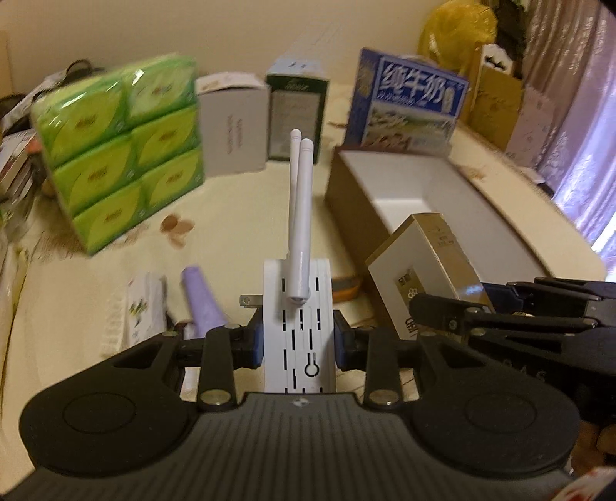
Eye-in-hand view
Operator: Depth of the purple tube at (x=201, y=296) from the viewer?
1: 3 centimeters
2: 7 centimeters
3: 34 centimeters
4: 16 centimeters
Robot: 3: 34 centimeters
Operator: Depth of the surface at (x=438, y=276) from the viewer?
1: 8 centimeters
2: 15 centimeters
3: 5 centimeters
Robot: 2: 15 centimeters
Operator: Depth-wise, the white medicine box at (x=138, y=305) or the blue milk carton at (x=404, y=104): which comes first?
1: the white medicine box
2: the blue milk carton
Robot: 1: the white medicine box
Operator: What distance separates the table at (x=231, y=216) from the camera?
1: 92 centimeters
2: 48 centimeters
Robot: 2: 48 centimeters
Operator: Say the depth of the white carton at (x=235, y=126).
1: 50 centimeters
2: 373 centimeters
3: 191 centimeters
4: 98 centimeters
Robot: 1: 50 centimeters
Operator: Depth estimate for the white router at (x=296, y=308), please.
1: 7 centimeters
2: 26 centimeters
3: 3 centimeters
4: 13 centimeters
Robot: 4: 13 centimeters
